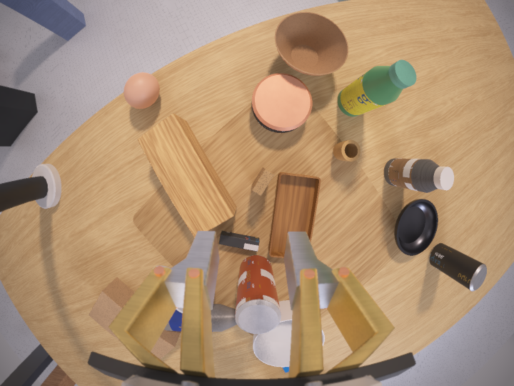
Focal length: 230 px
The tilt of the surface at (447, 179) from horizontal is 0°.
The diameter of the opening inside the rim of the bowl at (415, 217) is 3.8 in.
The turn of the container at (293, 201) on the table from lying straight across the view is 84°.
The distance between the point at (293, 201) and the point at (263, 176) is 3.6 in.
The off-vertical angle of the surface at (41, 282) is 90°.
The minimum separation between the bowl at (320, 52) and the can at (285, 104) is 0.4 in.
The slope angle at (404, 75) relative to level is 0°.
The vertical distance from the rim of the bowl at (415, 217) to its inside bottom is 0.8 in.
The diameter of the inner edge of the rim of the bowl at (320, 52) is 4.1 in.
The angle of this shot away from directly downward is 8°.
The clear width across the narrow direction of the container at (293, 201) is 2.2 in.
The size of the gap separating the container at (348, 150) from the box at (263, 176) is 4.0 in.
